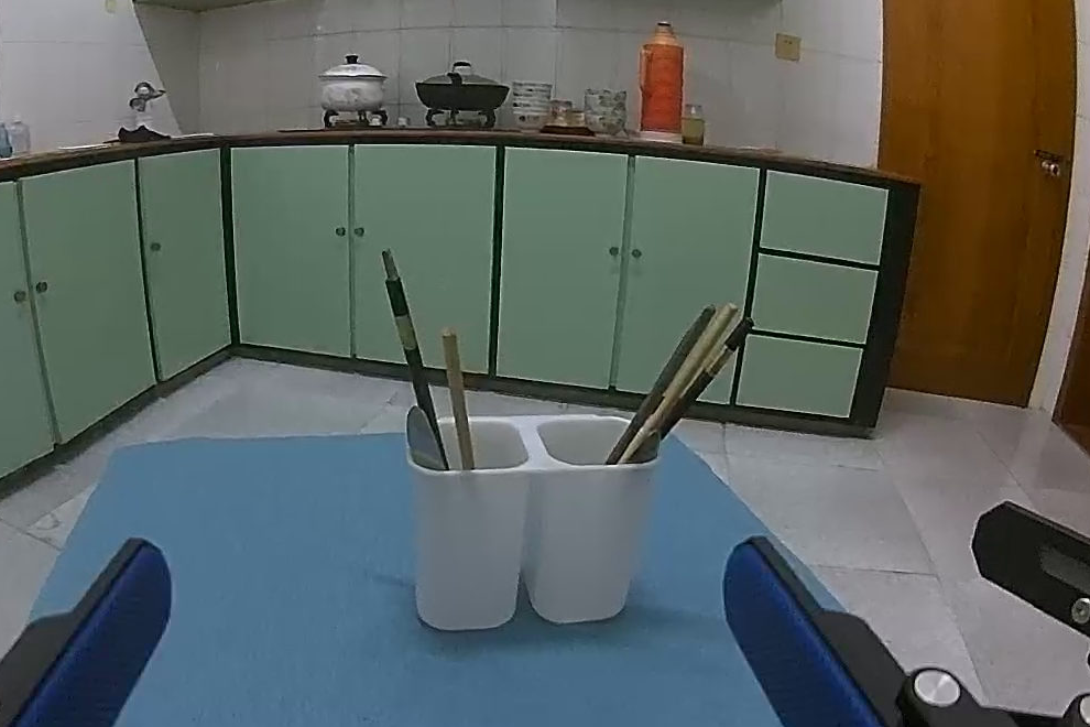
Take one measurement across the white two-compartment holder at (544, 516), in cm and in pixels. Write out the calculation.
Real span ≈ 14.3 cm
Opposite edges: (416, 526), (648, 513)
Span in pixels = √((648 - 416)² + (526 - 513)²) = 232 px
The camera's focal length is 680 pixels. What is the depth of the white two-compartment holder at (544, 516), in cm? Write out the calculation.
Depth = focal length × real span / span in pixels = 680 × 14.3 / 232 = 41.9 cm
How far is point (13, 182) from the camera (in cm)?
131.0
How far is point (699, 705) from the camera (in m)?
0.35
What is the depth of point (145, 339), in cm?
188.5
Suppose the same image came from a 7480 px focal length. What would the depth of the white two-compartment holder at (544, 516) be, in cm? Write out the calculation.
Depth = focal length × real span / span in pixels = 7480 × 14.3 / 232 = 461.1 cm
